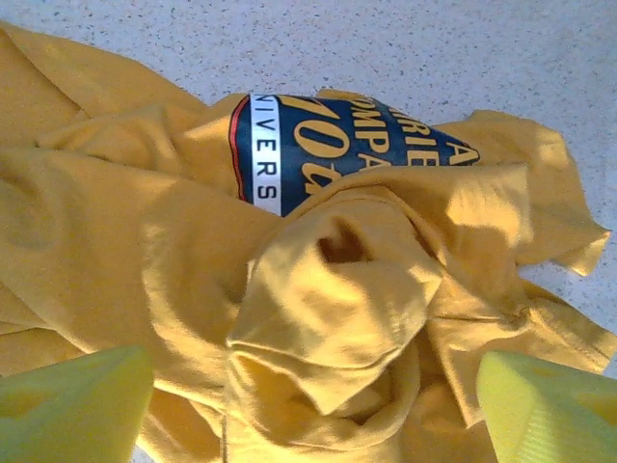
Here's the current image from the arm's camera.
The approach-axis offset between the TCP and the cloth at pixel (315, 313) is 1 in.
